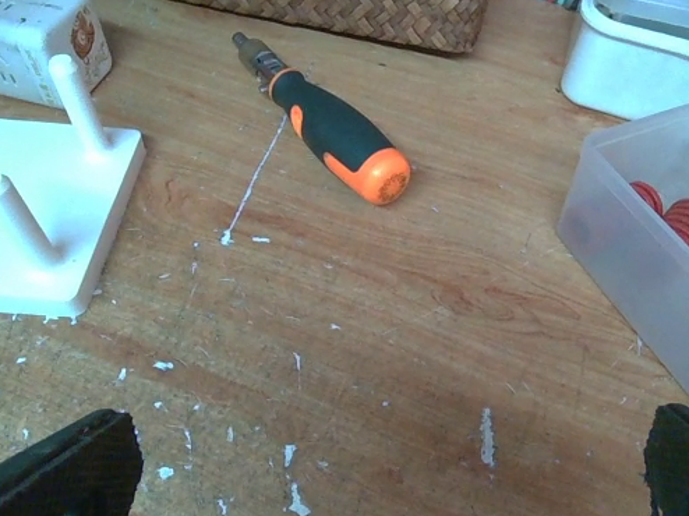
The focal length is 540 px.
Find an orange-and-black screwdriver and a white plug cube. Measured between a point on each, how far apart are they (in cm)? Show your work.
Orange-and-black screwdriver: at (343, 138), depth ≈ 31.1 cm
White plug cube: at (18, 23), depth ≈ 30.5 cm
Offset in the image plane ≈ 19.6 cm
Depth offset = 31.1 - 30.5 = 0.6 cm
Total distance = √(offset in the image plane² + depth offset²) = √(19.6² + 0.6²) = 19.6 cm
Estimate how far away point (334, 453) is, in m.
0.239
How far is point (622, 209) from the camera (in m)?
0.266
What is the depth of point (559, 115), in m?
0.401
